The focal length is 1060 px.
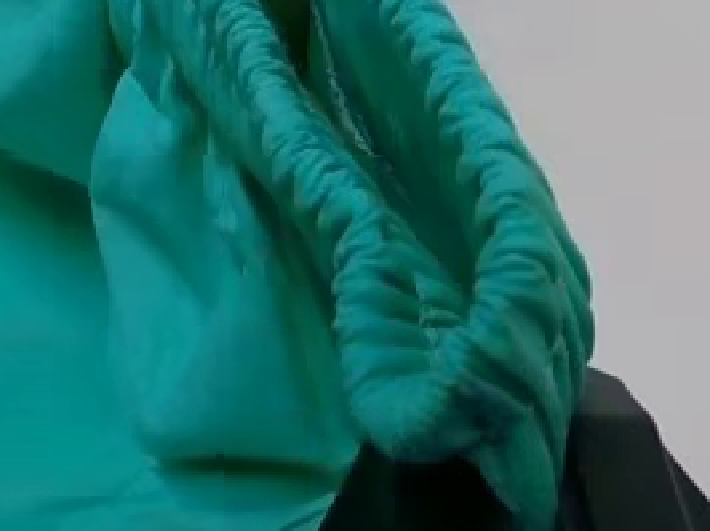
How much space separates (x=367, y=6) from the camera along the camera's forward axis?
0.083 m

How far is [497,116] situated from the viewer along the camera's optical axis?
0.073m

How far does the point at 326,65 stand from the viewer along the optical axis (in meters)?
0.092

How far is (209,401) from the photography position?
117mm

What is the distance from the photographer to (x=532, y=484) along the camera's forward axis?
0.067m

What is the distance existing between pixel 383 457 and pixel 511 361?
0.010m

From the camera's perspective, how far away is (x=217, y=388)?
0.116 metres

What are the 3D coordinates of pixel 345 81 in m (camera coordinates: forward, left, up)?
(0.089, 0.001, 0.015)

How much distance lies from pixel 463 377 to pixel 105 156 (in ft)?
0.271

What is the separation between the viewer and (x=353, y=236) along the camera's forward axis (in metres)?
0.074

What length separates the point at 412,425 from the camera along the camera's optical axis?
0.065 m

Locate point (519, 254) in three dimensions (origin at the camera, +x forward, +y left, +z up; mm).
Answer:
(67, -11, 1)

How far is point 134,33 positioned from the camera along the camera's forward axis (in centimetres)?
13.2

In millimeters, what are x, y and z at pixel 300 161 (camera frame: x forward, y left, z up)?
(80, 4, 8)
